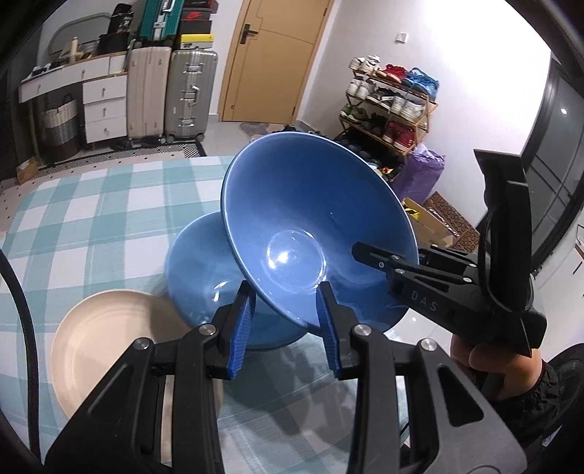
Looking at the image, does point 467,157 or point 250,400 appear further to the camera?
point 467,157

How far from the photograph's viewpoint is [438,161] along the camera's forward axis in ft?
4.392

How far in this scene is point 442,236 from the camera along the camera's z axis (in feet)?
4.051

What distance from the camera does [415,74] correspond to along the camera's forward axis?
127.2 centimetres

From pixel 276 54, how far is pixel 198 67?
1212mm

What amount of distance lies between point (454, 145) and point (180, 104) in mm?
2355

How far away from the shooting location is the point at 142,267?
1.129 feet

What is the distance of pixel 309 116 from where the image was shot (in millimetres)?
2817

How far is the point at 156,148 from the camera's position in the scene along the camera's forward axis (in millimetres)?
1631

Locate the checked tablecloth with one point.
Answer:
(91, 212)

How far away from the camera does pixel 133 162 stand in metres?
1.404

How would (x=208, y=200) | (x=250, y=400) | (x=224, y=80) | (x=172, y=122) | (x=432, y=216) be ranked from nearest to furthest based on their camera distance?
1. (x=250, y=400)
2. (x=208, y=200)
3. (x=432, y=216)
4. (x=172, y=122)
5. (x=224, y=80)

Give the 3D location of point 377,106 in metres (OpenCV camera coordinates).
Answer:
(0.771, -1.014, 1.561)

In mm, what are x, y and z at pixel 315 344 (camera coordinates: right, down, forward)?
(50, 194, 330)

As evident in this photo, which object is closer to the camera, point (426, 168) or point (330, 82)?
point (426, 168)

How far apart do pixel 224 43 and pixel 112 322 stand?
2.683 m

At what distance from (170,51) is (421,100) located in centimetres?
206.1

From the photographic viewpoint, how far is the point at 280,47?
205.8cm

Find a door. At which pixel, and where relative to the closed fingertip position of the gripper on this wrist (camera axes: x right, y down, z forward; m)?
[270,58], offset (-0.181, -2.081, 2.018)

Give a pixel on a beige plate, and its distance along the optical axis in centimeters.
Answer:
[113, 339], 22.2 centimeters
